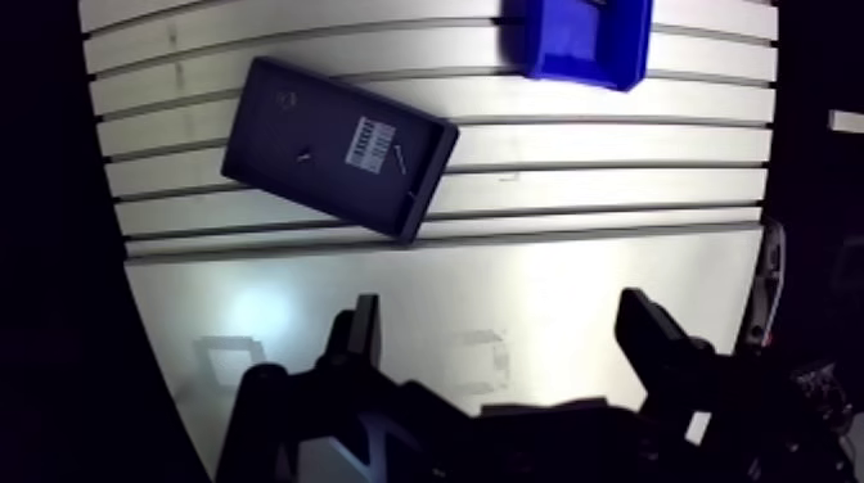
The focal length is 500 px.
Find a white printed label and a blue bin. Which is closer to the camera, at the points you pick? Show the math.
White printed label: pixel (373, 135), depth ≈ 47.9 cm
Blue bin: pixel (586, 34), depth ≈ 43.5 cm
Compare the depths: 43.5 < 47.9
Closer to the camera: blue bin
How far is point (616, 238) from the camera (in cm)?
51.7
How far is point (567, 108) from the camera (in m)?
0.47
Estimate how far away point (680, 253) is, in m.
0.52
